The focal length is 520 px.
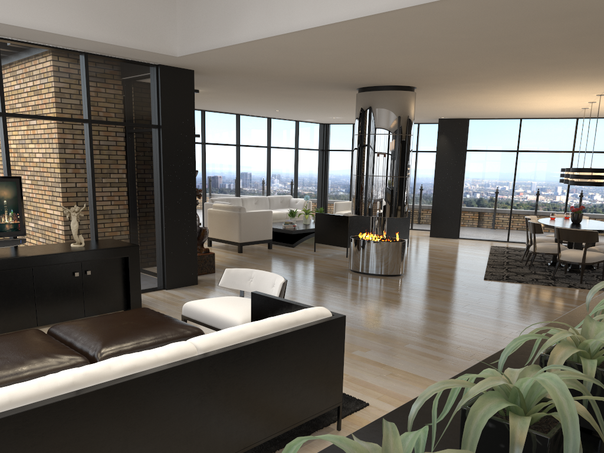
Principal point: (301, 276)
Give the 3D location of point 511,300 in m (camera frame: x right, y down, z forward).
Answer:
(2.67, 0.31, 6.62)

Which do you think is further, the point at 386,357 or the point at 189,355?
the point at 386,357

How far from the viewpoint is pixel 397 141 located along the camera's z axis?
24.4 feet

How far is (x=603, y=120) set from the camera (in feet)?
35.5

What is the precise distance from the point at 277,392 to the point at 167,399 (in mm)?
687

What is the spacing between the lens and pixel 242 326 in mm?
2675

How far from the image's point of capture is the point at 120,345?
132 inches

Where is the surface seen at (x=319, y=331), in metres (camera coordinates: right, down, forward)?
(0.10, 0.31, 2.95)

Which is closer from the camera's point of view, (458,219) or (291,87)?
(291,87)

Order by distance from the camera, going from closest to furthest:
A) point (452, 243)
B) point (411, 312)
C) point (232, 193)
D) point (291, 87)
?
point (411, 312) → point (291, 87) → point (452, 243) → point (232, 193)

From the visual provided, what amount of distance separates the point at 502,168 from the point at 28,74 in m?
9.74

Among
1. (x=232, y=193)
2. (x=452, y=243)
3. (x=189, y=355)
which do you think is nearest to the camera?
(x=189, y=355)

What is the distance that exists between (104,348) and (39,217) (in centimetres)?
292

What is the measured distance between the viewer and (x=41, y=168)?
5.47 meters

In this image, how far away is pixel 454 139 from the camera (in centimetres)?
1187

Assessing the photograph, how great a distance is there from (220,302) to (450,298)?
342 cm

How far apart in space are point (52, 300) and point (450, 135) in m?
9.61

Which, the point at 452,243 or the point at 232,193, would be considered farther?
the point at 232,193

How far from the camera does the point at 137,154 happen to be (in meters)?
6.21

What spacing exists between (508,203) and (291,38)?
28.1 feet

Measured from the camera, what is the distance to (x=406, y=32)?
4.39m

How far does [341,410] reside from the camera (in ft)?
10.6

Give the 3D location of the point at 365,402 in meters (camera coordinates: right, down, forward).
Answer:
(0.45, 0.88, 3.62)
